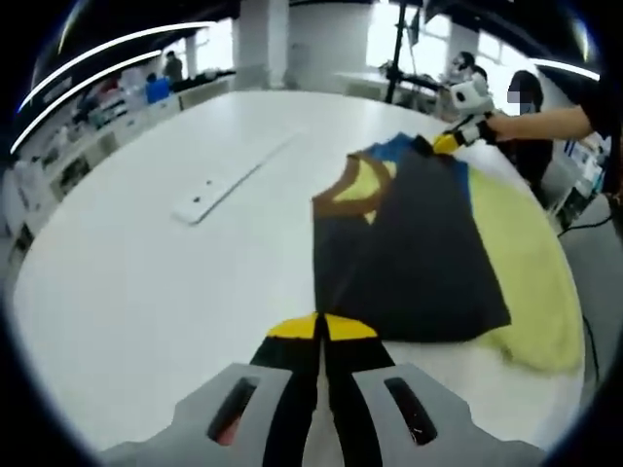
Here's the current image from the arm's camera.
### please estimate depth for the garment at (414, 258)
The camera is 15.7 centimetres from the garment at (414, 258).

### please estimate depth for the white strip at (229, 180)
The camera is 23.2 centimetres from the white strip at (229, 180).

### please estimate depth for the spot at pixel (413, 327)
The camera is 11.6 centimetres from the spot at pixel (413, 327).

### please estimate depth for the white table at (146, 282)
The camera is 13.0 centimetres from the white table at (146, 282).

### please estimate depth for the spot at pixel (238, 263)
The camera is 15.5 centimetres from the spot at pixel (238, 263).

